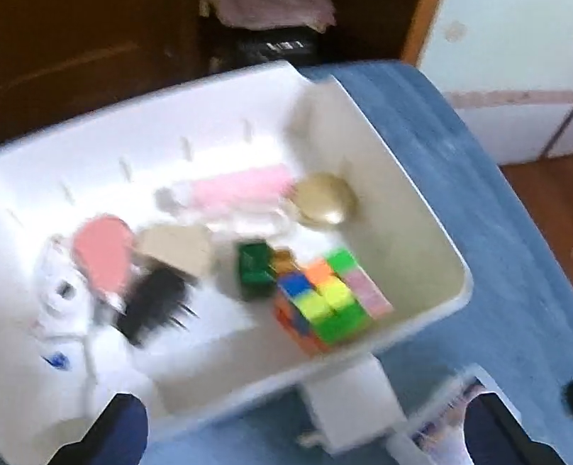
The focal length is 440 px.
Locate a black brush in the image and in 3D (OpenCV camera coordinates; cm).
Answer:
(155,303), at (-9.3, 4.9, 29.7)

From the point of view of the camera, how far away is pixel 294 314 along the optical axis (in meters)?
0.281

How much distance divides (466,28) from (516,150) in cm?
64.0

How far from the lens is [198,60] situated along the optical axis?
1346 mm

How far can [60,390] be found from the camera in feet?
0.905

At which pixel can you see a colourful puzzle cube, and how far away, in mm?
[332, 300], 275 mm

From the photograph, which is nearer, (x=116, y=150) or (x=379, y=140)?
(x=379, y=140)

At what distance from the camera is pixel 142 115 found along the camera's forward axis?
326 mm

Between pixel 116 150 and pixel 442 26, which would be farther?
pixel 442 26

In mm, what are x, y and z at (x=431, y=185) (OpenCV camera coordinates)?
(138, -47, 402)

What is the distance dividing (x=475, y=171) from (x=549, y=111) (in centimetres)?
99.0

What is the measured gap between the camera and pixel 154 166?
0.375 m

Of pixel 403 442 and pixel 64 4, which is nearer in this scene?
pixel 403 442

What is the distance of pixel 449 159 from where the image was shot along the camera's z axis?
42.1cm

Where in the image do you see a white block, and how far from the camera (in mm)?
(350, 402), 264 mm

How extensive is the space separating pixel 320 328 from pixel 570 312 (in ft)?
0.832

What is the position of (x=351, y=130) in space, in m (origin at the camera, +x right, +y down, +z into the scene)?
(0.051, -0.083, 0.344)

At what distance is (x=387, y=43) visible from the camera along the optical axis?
816mm

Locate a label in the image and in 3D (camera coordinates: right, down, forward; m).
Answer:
[442,434], at (0.102, 0.130, 0.250)

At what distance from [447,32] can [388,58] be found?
13.6cm

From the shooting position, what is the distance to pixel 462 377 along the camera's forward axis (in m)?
0.277

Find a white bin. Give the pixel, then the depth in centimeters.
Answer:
[414,225], 30.1 centimeters

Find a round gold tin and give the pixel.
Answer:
[325,200]
